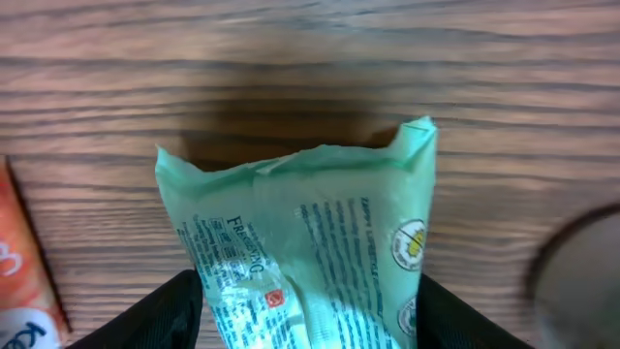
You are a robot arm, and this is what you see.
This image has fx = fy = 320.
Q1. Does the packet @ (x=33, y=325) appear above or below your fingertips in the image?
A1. In the image, the packet @ (x=33, y=325) is below the fingertips.

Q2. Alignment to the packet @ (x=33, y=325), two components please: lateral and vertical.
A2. You'd go 96mm to the left and 23mm down.

